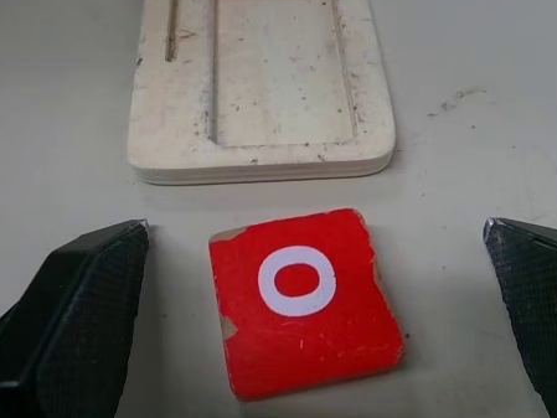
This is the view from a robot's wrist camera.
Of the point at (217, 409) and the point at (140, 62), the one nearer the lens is the point at (217, 409).
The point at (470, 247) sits 3.9 inches from the camera.
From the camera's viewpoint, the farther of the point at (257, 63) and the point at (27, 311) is the point at (257, 63).
